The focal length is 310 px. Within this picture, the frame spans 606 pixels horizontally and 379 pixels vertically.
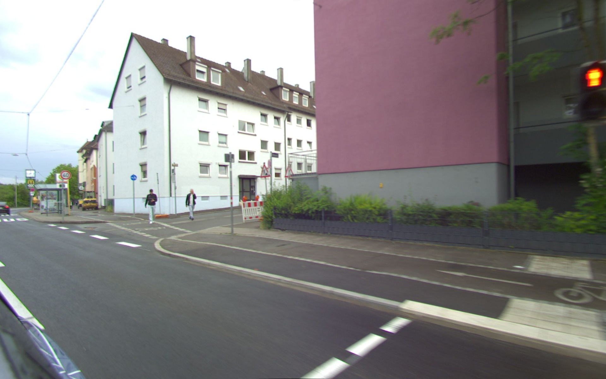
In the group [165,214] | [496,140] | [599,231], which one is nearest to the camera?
[599,231]

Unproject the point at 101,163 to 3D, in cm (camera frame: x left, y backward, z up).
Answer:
(2648, -4242, 330)

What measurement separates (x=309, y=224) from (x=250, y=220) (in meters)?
5.97

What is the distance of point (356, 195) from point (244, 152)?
851 inches

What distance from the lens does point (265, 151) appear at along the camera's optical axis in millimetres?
31329

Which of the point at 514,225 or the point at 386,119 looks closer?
the point at 514,225

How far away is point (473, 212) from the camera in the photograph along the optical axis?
8.35 metres

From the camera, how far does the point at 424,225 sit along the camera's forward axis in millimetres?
8755

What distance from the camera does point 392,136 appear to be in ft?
34.0

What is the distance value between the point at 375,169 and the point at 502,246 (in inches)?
174

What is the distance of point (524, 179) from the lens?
10.6 meters

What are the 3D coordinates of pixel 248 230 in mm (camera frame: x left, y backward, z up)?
(1943, -12240, -1599)

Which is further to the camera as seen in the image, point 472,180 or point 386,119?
point 386,119

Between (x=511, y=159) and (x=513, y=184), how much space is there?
763mm

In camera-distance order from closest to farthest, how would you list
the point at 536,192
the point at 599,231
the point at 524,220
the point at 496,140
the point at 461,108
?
the point at 599,231, the point at 524,220, the point at 496,140, the point at 461,108, the point at 536,192

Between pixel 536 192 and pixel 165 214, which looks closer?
pixel 536 192

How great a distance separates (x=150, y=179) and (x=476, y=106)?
23.3 metres

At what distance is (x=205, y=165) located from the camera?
26708 mm

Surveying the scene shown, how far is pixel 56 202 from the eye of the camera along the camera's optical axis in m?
30.3

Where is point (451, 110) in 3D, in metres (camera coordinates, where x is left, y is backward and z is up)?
(-4.46, -9.16, 2.21)

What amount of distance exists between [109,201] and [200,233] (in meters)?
29.9

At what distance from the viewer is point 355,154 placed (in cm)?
1127

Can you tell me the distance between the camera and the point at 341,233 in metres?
10.6
